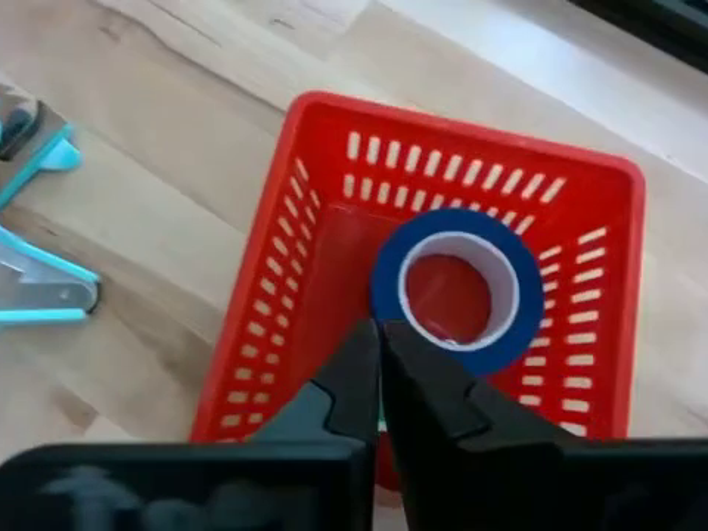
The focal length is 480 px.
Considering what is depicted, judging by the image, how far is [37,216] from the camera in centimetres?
20.0

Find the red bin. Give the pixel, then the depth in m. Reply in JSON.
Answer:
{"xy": [301, 266], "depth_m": 0.186}

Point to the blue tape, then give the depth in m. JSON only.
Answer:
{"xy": [455, 289], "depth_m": 0.193}

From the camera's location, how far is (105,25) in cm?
22.5

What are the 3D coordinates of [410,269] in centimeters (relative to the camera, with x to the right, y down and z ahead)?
(2.3, 0.1, 19.3)

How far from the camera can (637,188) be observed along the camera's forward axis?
14.4 cm

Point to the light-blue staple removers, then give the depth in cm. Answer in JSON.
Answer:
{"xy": [0, 288], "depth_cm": 19.1}

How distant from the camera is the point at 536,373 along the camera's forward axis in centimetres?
17.2

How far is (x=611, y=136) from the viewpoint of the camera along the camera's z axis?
0.218 metres

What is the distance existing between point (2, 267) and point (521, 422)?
213 millimetres

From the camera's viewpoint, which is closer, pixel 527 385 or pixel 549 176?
pixel 549 176

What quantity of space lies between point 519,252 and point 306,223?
7.8 centimetres

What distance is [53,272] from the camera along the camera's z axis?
0.181m

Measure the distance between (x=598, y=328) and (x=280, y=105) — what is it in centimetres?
15.8

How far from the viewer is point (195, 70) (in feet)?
0.721

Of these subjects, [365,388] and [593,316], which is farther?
[593,316]

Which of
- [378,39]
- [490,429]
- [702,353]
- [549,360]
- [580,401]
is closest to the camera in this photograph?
[490,429]

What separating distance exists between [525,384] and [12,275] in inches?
7.82

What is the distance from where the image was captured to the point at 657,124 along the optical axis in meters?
0.220

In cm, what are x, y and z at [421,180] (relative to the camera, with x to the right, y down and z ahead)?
(2.4, -3.1, 17.4)
